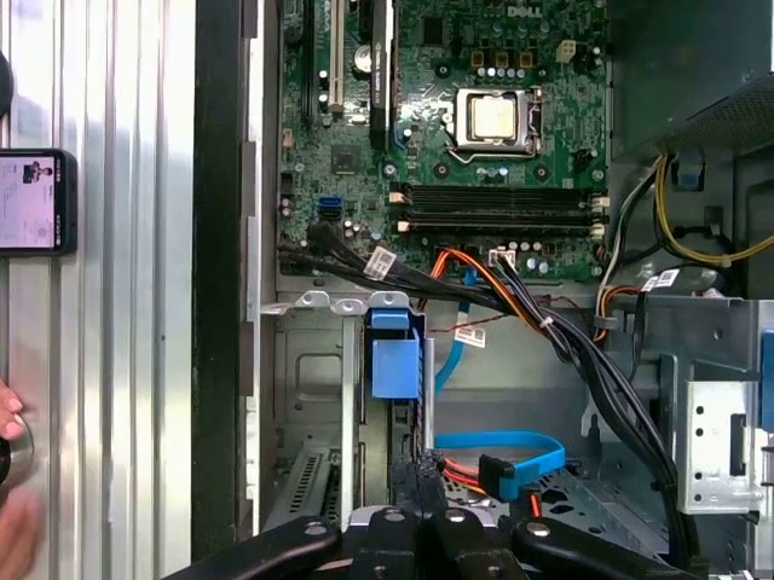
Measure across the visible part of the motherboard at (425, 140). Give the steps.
True size ≈ 24.2 cm
Edges: (282, 140), (606, 140)
Apparent size = 606 − 282 = 324 px
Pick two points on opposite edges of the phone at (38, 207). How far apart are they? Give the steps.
True size ≈ 7.7 cm
Edges: (38, 150), (38, 255)
Apparent size = 255 − 150 = 105 px
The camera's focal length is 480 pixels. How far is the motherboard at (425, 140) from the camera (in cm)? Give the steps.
Distance from the camera = focal length × true size ÷ apparent size = 480 × 24.2 ÷ 324 = 35.9 cm
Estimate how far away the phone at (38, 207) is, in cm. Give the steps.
Distance from the camera = focal length × true size ÷ apparent size = 480 × 7.7 ÷ 105 = 35.2 cm
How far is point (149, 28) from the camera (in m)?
0.37
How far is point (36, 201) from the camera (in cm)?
35.0
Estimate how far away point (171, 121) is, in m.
0.37
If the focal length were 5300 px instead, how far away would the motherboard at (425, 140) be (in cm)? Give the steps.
Distance from the camera = focal length × true size ÷ apparent size = 5300 × 24.2 ÷ 324 = 395.9 cm
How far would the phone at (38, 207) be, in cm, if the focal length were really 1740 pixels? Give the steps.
Distance from the camera = focal length × true size ÷ apparent size = 1740 × 7.7 ÷ 105 = 127.6 cm
